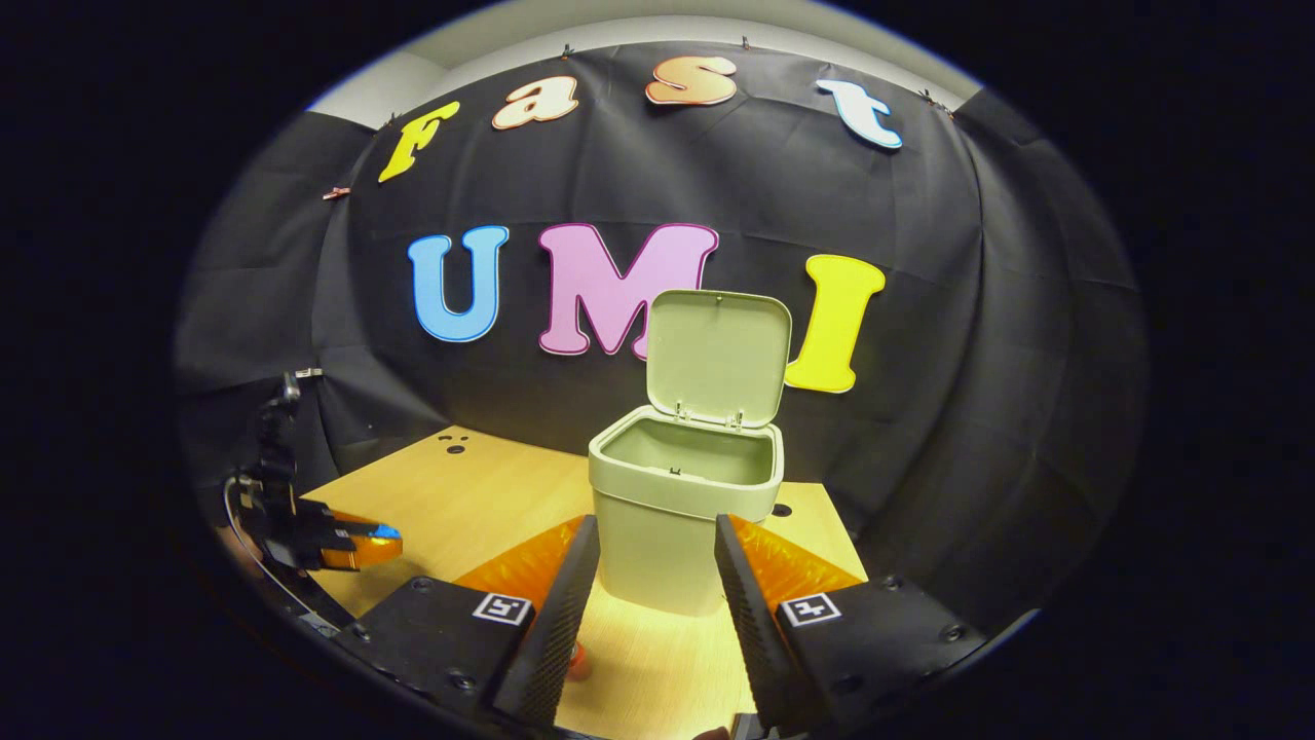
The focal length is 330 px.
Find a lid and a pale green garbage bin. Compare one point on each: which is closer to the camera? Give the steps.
Lid: at (719, 332), depth ≈ 42.7 cm
Pale green garbage bin: at (686, 460), depth ≈ 51.1 cm
Comparison: 42.7 < 51.1
Answer: lid
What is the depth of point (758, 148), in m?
0.45
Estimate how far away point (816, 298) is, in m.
0.54
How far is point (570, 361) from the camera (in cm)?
68.8
